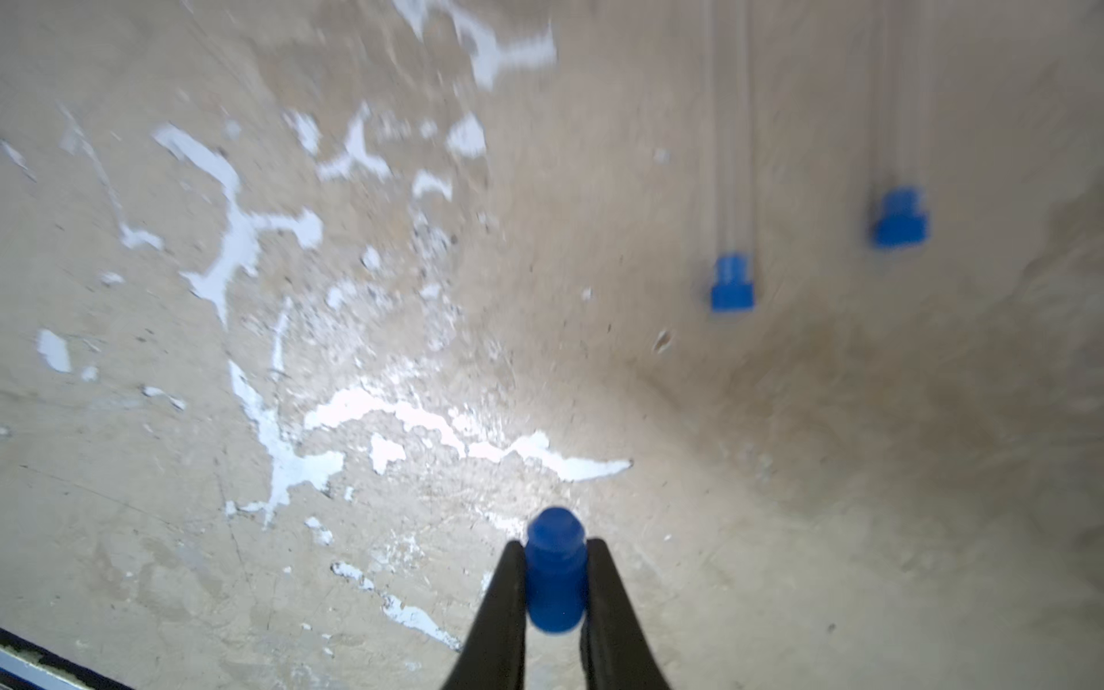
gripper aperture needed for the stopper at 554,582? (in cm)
approx. 1.3 centimetres
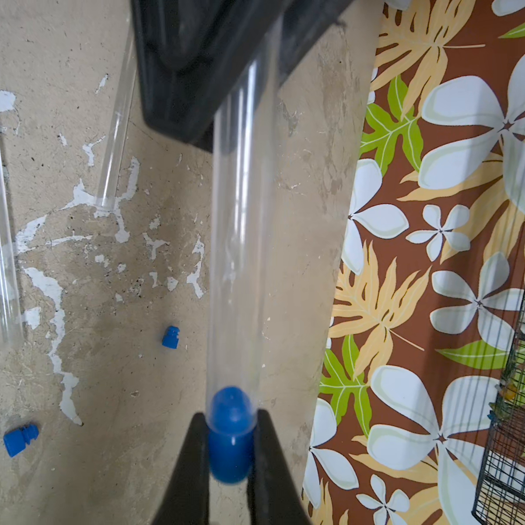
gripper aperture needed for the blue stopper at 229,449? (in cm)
approx. 1.2 centimetres
